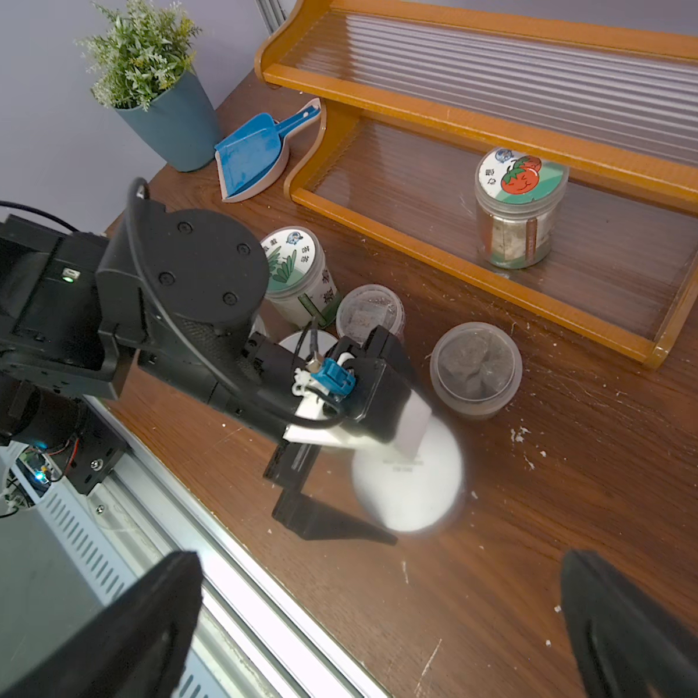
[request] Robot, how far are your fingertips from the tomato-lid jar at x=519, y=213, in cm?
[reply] 34.8 centimeters
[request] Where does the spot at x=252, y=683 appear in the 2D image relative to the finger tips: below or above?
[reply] below
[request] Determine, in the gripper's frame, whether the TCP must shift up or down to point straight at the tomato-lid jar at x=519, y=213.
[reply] up
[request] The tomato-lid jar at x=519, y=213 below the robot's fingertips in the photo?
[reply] no
